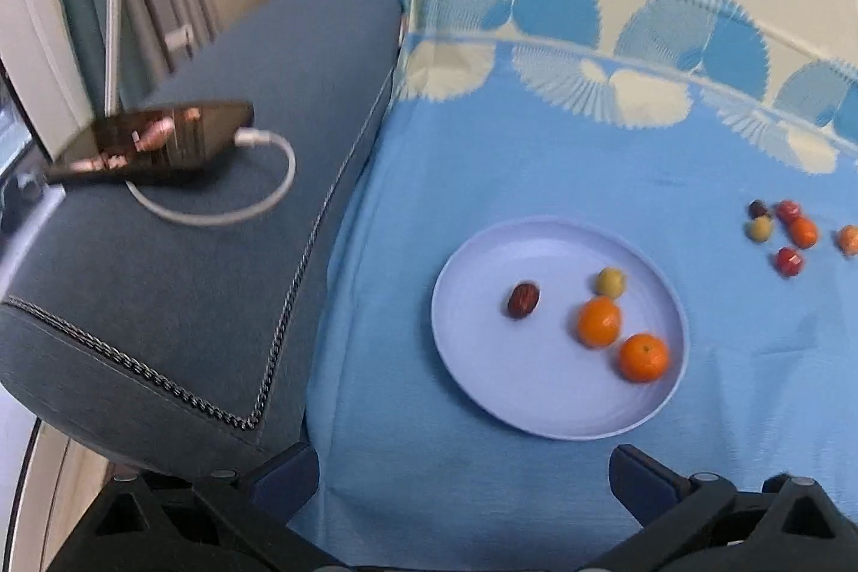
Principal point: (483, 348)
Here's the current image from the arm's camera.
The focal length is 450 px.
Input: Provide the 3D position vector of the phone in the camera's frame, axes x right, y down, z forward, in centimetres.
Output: (-19.2, -12.5, 21.6)
